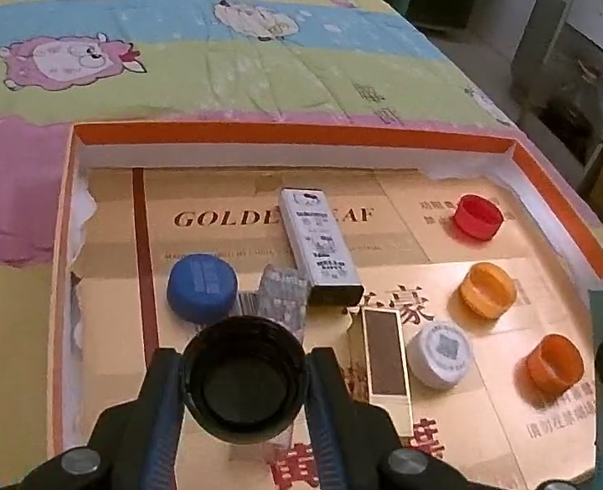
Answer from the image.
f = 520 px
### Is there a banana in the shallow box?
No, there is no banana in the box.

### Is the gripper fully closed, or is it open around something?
The gripper is partly open, with its fingers on either side of a round cap.

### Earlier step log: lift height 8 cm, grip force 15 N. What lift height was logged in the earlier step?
The logged lift height was 8 cm.

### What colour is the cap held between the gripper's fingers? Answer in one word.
Black

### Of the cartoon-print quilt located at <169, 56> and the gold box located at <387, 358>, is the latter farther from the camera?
Nope.

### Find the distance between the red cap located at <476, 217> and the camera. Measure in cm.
30.9 cm.

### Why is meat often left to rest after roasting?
So its juices can redistribute

